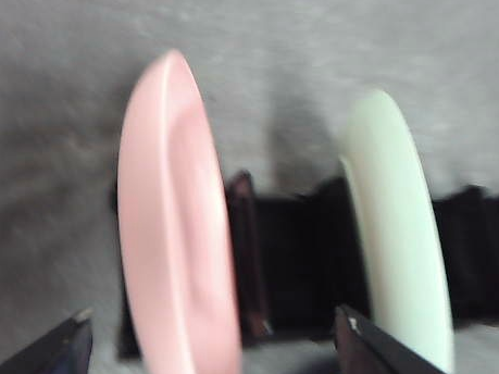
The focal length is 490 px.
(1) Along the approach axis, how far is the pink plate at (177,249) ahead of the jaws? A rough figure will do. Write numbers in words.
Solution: Seventy millimetres.
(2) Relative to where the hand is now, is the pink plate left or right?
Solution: Left.
